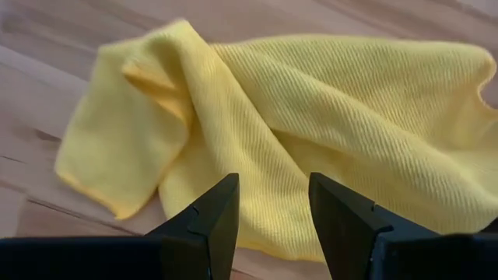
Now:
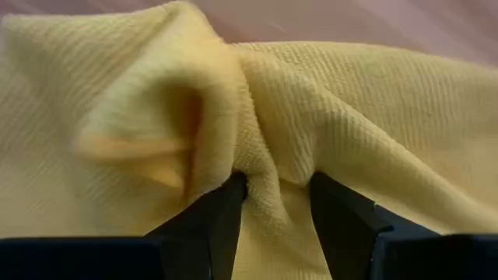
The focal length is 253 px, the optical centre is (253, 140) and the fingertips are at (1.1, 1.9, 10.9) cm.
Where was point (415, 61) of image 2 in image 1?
[330, 41]
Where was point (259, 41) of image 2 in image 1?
[233, 42]
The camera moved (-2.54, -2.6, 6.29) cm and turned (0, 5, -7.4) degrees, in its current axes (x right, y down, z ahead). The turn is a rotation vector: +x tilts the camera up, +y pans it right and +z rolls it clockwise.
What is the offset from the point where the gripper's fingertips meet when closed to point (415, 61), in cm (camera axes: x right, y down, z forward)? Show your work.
Same point in image 1: (330, 41)
Lens distortion: small
With the camera's turn undone = (330, 41) rotated by (0, -5, 7.4) degrees = (318, 52)
Parallax in x = 318 − 415 = -97 px
Pixels from centre = 318 − 253 = 65 px
Depth = (focal length × move right − pixels from centre × move ahead) / parallax = (253 × (-2.54) − 65 × 6.29) / (-97) = (-642.62 − 408.85) / (-97) = -1051.47 / (-97) = 10.8 cm
Right of the camera ≈ 7.0 cm
Down from the camera ≈ -3.5 cm
Offset = (right, down, depth) − fingertips = (7.0, -3.5, 10.8) − (1.1, 1.9, 10.9) = (5.9, -5.4, -0.1) cm
Between the fingers? no
